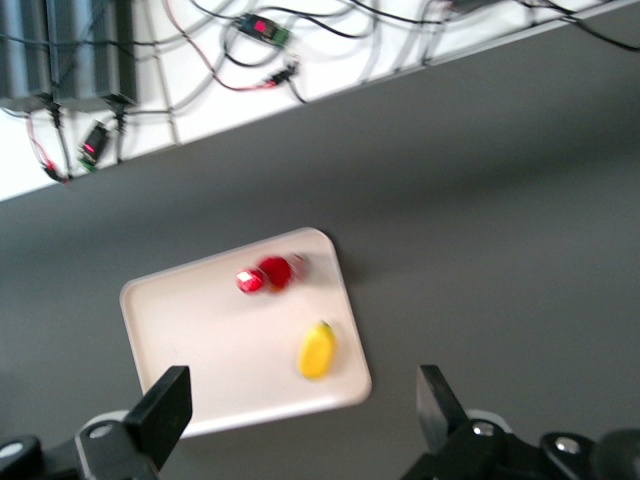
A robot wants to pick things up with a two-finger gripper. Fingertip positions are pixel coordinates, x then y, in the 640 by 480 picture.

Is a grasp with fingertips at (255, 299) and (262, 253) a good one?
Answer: Yes

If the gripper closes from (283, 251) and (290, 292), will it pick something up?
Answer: No

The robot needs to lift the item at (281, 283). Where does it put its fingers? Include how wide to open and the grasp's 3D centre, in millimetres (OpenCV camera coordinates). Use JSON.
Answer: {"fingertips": [[257, 246], [266, 307]], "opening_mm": 86, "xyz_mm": [-86, 50, 530]}

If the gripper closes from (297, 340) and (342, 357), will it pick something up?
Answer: Yes

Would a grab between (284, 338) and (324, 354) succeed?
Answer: No

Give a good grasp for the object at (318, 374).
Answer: [[299, 340], [341, 355]]

